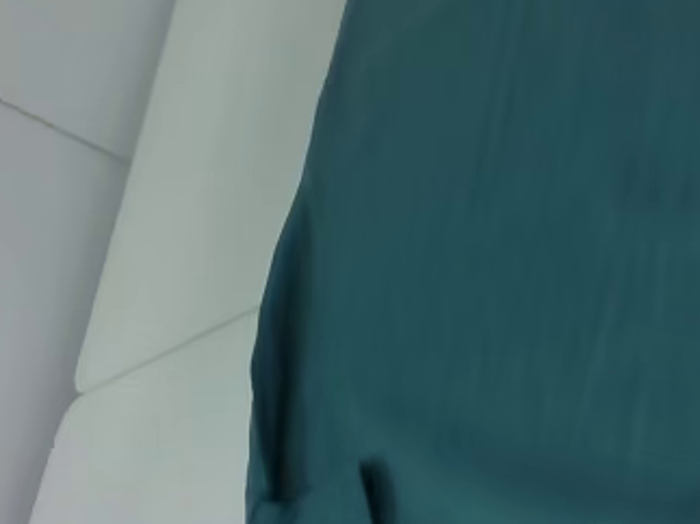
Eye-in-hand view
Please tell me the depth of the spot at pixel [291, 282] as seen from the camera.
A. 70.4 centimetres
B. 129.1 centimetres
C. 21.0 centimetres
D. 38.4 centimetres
A

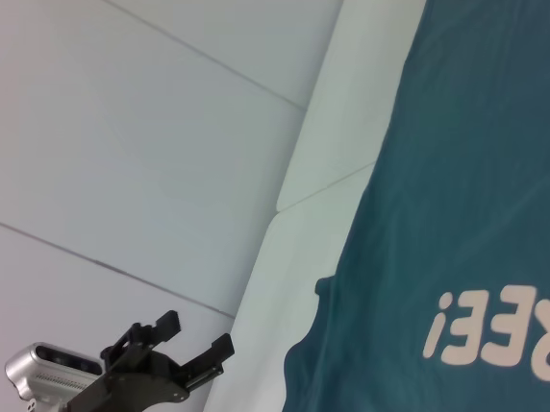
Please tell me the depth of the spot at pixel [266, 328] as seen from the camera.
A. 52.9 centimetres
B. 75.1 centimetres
B

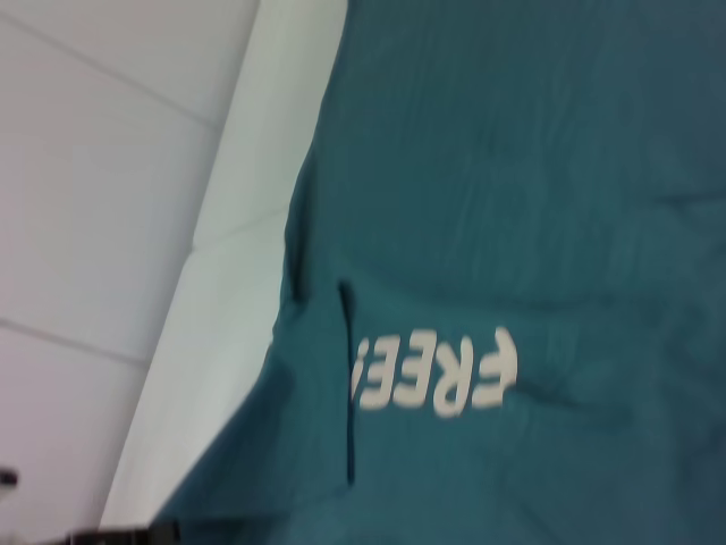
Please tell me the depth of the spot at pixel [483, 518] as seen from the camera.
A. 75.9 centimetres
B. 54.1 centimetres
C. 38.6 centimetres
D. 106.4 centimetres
C

